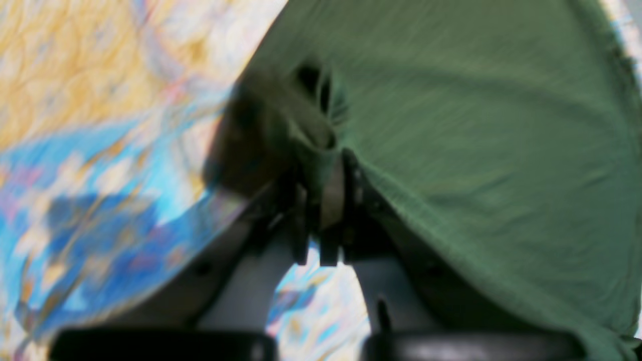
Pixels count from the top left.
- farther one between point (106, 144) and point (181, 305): Point (106, 144)
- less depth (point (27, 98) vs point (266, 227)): Point (266, 227)
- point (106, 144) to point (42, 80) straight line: 43 mm
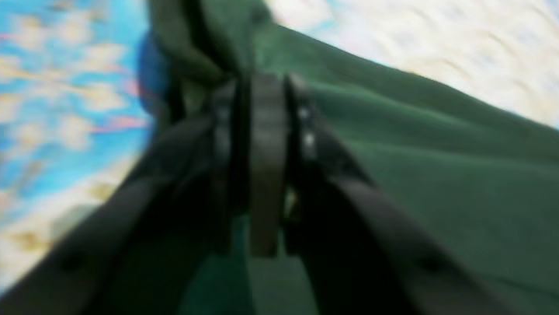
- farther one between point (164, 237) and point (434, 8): Point (434, 8)
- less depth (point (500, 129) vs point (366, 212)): Point (366, 212)
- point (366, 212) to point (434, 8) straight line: 163 mm
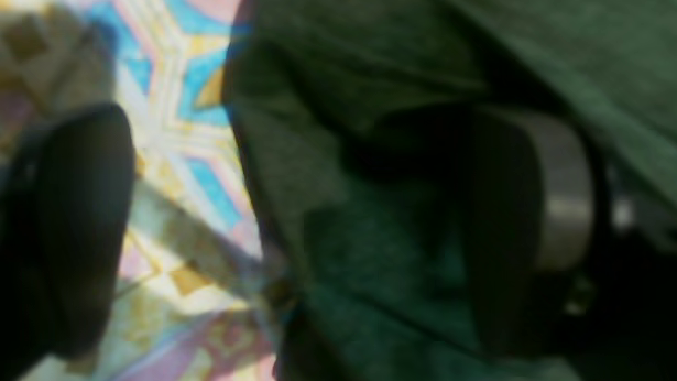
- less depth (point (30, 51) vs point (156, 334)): Point (30, 51)
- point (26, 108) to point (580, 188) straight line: 112 mm
